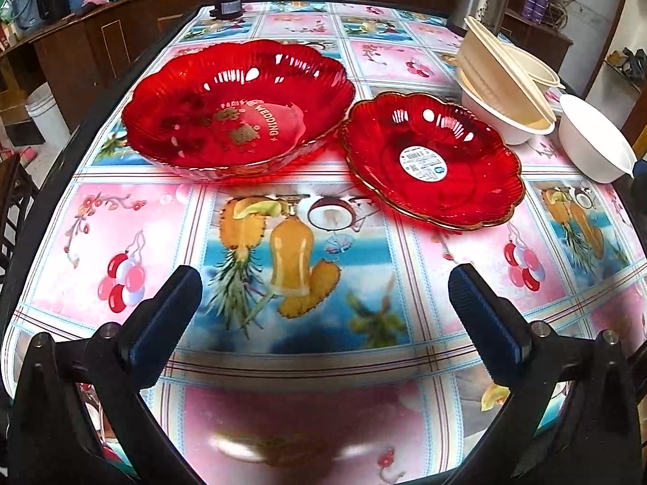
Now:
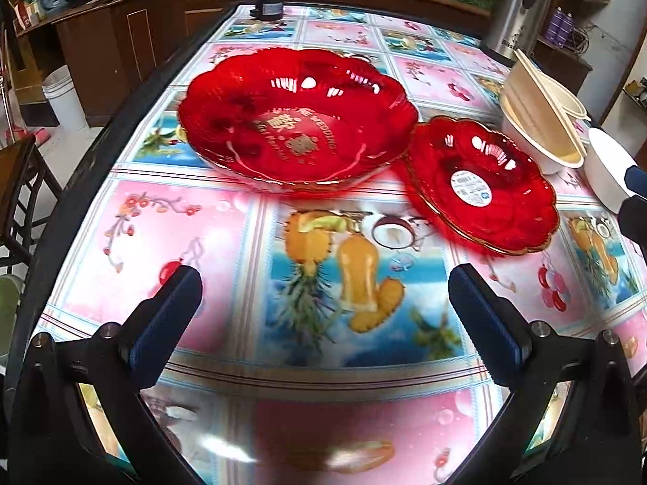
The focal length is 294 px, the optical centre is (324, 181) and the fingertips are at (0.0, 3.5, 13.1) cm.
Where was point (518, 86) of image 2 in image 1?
[471, 55]
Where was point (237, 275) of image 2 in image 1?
[174, 263]
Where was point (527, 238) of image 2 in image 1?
[484, 212]
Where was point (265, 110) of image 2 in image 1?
[213, 105]
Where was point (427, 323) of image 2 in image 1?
[365, 308]
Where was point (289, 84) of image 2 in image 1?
[234, 77]
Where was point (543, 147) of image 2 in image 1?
[504, 114]
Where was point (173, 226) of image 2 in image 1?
[121, 221]
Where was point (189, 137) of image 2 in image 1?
[132, 137]
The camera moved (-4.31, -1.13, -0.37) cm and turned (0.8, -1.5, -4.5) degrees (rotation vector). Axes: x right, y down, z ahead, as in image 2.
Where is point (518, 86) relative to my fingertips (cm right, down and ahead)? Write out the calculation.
Same point in image 1: (471, 55)
Lens distortion: too large to triangulate
Depth ~ 24.3 cm
Right of the camera ~ 20.1 cm
Down from the camera ~ -9.8 cm
From the fingertips = (right, down, depth) - fingertips = (20.1, -9.8, 24.3) - (0.0, 3.5, 13.1) = (20.1, -13.3, 11.2) cm
Would closing now pinch that exact spot? no
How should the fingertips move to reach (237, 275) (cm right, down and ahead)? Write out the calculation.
Same point in image 1: (174, 263)
Lens distortion: too large to triangulate
Depth ~ 17.6 cm
Right of the camera ~ -5.6 cm
Down from the camera ~ 6.0 cm
From the fingertips = (right, down, depth) - fingertips = (-5.6, 6.0, 17.6) - (0.0, 3.5, 13.1) = (-5.6, 2.5, 4.5) cm
Would closing now pinch that exact spot? no
